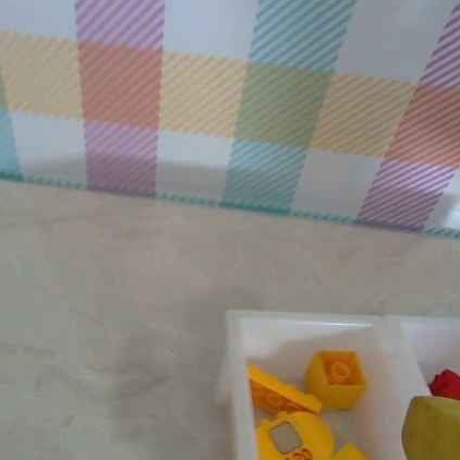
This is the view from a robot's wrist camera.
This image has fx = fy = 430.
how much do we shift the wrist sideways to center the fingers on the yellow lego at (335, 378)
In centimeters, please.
Around 11.5 centimeters right.
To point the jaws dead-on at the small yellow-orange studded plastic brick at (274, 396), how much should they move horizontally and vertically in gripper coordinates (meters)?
You'd move 0.068 meters right and 0.162 meters down.
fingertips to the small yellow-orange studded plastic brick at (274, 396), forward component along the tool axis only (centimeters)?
17.8 centimeters ahead.
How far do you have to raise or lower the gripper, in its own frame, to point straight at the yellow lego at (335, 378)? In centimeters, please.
The gripper should go 15.2 centimeters down.
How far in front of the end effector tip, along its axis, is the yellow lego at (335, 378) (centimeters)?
About 18.6 centimeters, forward only.
